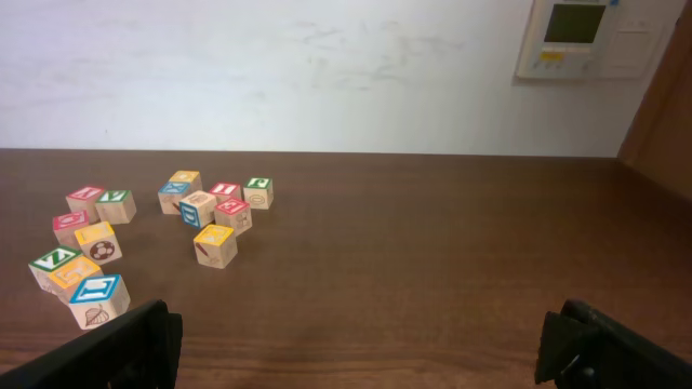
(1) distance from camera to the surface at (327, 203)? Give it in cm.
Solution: Around 48.2 cm.
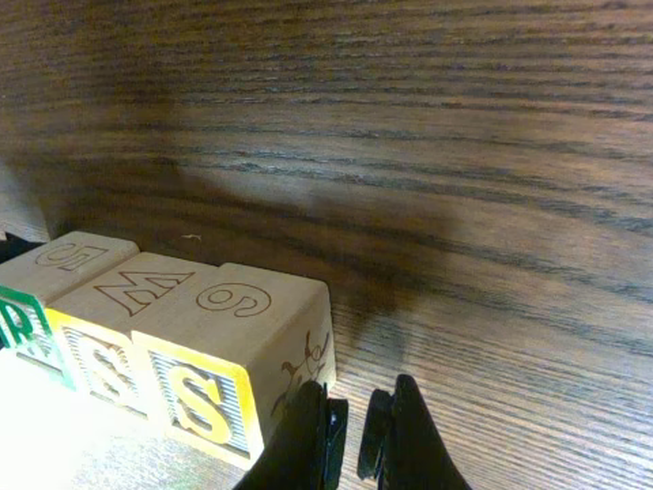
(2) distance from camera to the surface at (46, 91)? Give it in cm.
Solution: Around 11.7 cm.
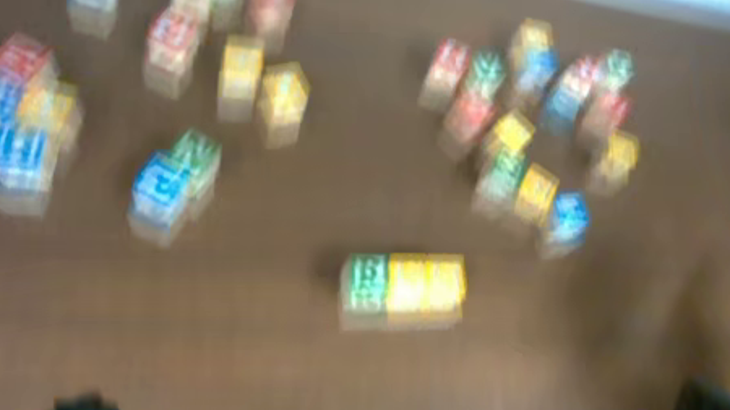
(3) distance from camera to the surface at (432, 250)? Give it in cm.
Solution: Around 44.8 cm.
